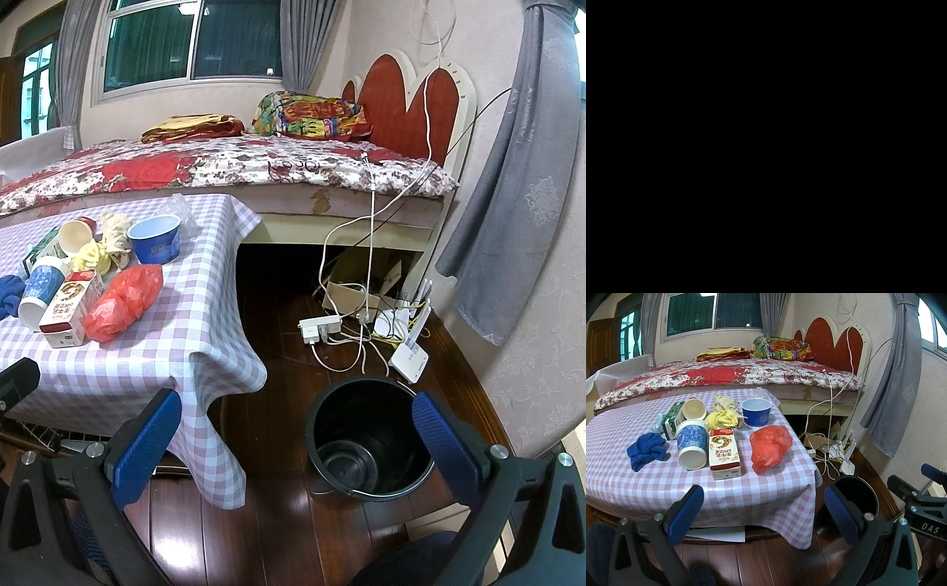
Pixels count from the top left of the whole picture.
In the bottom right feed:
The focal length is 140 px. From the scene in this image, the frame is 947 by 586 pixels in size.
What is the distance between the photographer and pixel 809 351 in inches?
50.75

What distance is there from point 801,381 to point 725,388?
0.398m

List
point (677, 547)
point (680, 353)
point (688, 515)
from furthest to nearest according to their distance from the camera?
point (680, 353), point (677, 547), point (688, 515)

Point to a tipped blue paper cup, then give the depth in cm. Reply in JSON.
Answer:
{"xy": [691, 443], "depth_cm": 22.3}

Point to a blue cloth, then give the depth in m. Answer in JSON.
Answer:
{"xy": [646, 450], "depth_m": 0.233}

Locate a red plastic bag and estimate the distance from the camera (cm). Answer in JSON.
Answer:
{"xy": [769, 447], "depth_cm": 23.7}

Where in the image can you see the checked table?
(614, 472)

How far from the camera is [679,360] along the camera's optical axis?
5.440ft

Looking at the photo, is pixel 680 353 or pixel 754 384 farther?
pixel 680 353

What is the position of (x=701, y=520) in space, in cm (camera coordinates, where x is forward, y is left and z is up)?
(25.3, 14.3, -17.7)

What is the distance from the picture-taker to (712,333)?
161.0 cm

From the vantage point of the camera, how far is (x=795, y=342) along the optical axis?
51.13 inches

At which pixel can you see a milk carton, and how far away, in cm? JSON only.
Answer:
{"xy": [724, 453], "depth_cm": 23.8}

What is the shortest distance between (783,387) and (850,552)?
905mm

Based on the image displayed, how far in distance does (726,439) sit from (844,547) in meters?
0.699

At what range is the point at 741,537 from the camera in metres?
0.426

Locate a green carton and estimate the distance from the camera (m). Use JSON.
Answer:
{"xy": [672, 421], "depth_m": 0.287}

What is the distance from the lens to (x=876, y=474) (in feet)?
2.466

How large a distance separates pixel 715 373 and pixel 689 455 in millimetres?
562

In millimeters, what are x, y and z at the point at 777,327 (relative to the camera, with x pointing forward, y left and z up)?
(1681, -180, 1709)

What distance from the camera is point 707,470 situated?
0.803 ft

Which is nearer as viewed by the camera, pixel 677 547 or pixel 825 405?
pixel 677 547

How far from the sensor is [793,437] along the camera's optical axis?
0.342m
